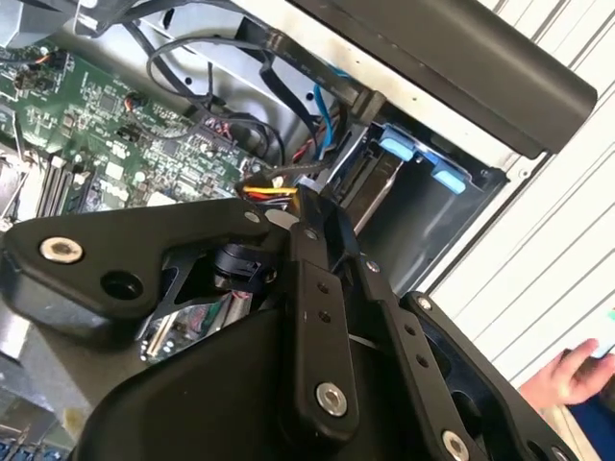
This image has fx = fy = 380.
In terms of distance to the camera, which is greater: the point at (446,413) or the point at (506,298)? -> the point at (506,298)
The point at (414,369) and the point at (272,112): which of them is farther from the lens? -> the point at (272,112)
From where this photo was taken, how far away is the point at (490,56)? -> 0.149m
